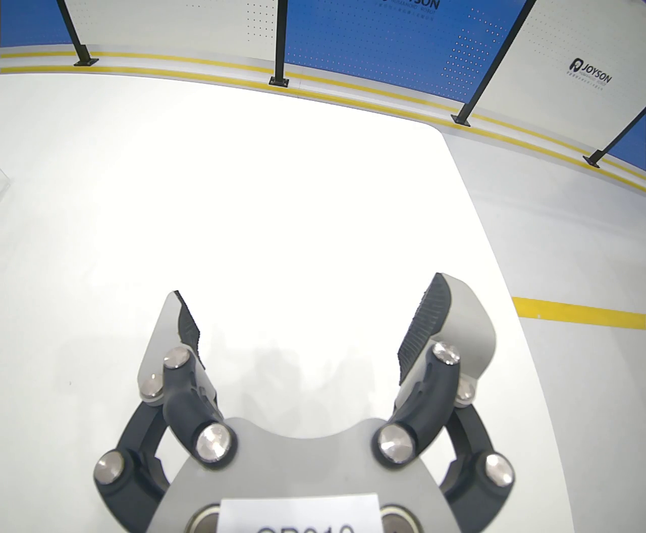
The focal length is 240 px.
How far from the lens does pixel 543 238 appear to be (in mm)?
1444

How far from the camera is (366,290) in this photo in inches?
9.08

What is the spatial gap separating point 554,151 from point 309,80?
7.062 feet

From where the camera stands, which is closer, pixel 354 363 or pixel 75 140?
pixel 354 363

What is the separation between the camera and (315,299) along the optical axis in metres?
0.218

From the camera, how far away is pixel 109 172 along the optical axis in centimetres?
26.4

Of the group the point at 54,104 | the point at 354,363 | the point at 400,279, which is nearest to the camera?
the point at 354,363

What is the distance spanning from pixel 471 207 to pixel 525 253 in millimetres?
1407

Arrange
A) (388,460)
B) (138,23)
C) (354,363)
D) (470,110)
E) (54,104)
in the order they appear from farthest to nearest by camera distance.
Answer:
(470,110) > (138,23) > (54,104) > (354,363) > (388,460)

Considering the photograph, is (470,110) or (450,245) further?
(470,110)

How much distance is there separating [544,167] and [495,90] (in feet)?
2.496

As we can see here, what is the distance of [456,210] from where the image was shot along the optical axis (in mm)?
319

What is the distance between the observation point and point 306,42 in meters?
1.456

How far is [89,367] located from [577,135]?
3.246 meters

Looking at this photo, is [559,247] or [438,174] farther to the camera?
[559,247]

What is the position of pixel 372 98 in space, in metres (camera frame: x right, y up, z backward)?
(0.421, 1.210, -1.830)

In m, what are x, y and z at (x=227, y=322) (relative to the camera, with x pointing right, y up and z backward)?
(-0.070, -0.050, -0.195)

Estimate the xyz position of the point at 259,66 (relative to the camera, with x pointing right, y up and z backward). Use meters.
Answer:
(-0.390, 1.311, -1.643)

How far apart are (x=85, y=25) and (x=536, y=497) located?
8.607ft

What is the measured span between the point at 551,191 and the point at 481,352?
2471mm

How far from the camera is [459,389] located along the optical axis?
0.075 metres

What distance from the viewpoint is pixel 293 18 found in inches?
53.32

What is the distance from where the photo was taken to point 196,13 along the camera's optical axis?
4.500 ft
